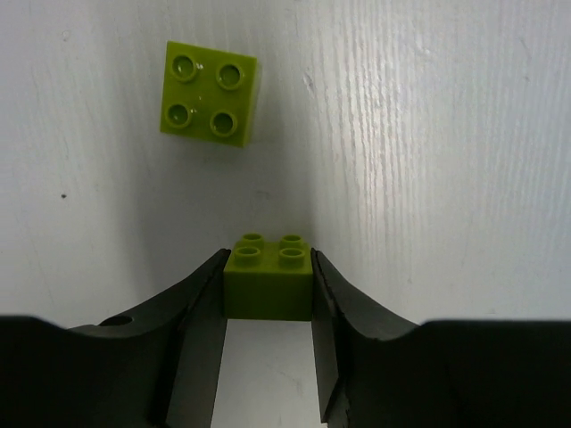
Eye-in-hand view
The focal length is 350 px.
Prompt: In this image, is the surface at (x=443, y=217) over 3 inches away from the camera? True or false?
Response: True

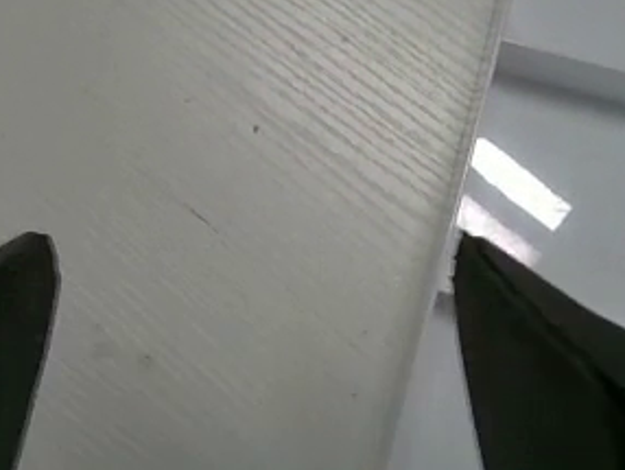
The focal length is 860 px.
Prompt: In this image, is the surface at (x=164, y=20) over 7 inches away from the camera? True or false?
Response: True

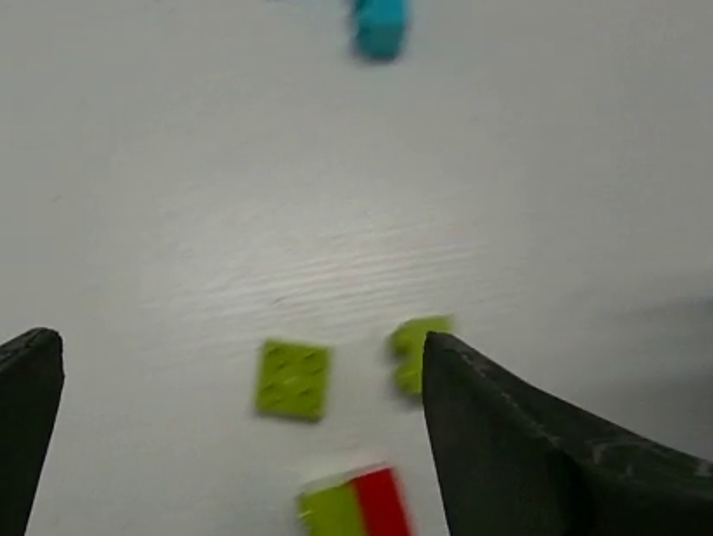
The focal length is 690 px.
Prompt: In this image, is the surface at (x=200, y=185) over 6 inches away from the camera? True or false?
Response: True

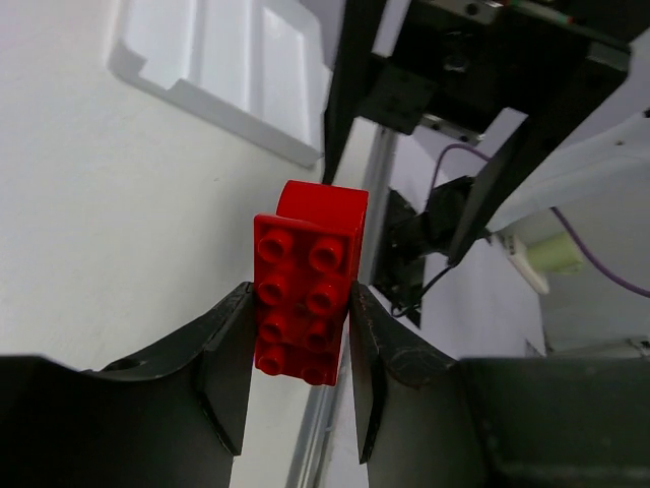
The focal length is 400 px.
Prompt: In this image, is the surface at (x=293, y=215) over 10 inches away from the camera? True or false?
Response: False

